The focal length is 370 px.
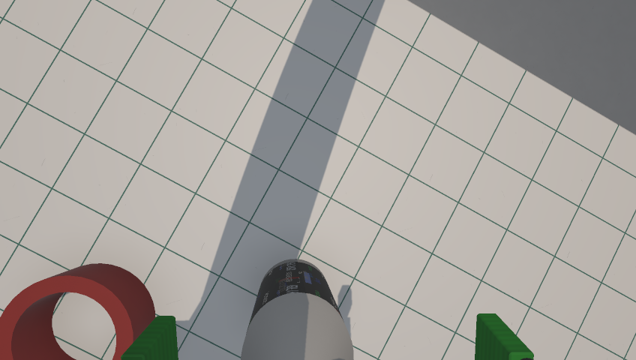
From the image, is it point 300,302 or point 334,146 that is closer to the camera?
point 300,302

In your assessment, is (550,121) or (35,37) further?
(550,121)

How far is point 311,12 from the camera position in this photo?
13.83 inches

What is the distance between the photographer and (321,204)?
34.6cm

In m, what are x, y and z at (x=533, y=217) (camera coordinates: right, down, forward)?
(0.214, 0.038, 0.363)

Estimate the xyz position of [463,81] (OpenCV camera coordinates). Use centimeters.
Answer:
(14.4, -9.7, 36.2)

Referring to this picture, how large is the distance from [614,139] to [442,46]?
20.1 cm

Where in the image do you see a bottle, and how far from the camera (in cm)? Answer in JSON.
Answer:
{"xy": [296, 317], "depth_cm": 19.9}

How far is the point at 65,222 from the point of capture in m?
0.33

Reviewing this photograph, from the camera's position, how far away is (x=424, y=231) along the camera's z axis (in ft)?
1.16

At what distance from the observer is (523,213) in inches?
14.27

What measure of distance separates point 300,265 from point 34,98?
0.28 m

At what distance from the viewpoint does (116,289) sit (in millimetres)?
290

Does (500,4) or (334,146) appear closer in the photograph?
(334,146)

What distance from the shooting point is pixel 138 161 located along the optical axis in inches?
13.15

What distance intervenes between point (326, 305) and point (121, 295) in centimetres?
17.6

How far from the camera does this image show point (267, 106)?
1.132 ft

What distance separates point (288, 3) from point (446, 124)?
0.629 ft
